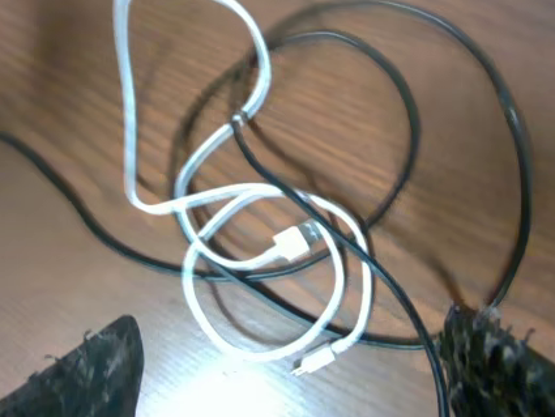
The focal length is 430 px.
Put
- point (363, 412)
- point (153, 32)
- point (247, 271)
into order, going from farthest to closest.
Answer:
point (153, 32) → point (247, 271) → point (363, 412)

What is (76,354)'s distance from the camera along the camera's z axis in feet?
0.25

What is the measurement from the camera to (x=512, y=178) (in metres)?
0.22

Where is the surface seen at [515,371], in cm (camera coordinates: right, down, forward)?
(4.0, 2.7, 7.0)

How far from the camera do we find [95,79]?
298 millimetres

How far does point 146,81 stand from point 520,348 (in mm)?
274

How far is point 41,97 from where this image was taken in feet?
1.01

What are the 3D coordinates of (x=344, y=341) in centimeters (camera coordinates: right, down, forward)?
(3.5, 7.1, 22.6)

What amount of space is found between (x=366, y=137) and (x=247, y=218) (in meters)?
0.08

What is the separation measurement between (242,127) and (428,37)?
0.12 m

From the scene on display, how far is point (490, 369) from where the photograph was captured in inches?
3.07

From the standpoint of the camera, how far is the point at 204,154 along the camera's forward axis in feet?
0.87

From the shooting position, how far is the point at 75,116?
0.30 meters

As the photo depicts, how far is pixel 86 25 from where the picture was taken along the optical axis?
0.31 metres

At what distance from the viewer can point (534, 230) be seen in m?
0.21

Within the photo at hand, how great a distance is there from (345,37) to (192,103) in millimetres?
105

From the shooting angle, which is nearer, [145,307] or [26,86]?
[145,307]

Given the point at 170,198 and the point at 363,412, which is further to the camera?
the point at 170,198

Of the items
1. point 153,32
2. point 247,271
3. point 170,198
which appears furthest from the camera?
point 153,32

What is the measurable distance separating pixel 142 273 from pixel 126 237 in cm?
2.7

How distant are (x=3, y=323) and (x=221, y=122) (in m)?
0.20

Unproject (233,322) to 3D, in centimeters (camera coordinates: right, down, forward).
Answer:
(-2.5, 6.5, 24.4)
